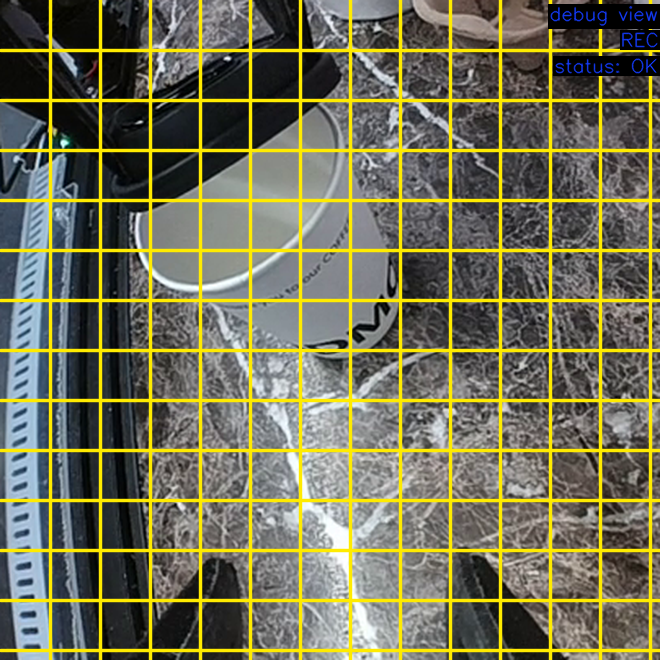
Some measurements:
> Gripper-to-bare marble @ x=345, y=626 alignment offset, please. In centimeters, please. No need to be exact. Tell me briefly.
That's 0 cm to the right and 14 cm down.
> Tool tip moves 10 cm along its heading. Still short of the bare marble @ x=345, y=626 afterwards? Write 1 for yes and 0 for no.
0
